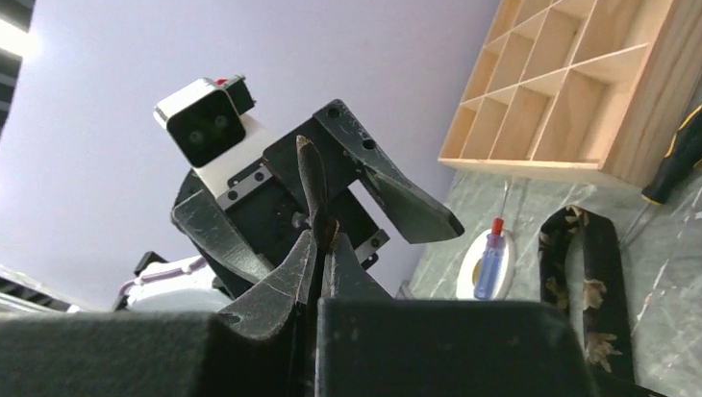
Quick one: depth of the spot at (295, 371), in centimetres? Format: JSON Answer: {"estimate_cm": 6}
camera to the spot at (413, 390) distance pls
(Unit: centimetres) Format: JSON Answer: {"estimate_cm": 3}
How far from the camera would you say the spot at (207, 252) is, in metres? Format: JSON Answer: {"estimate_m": 0.22}
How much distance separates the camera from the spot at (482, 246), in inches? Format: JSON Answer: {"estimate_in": 22}
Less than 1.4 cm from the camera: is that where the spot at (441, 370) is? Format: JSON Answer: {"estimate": false}
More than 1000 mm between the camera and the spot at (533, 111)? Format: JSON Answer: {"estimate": false}
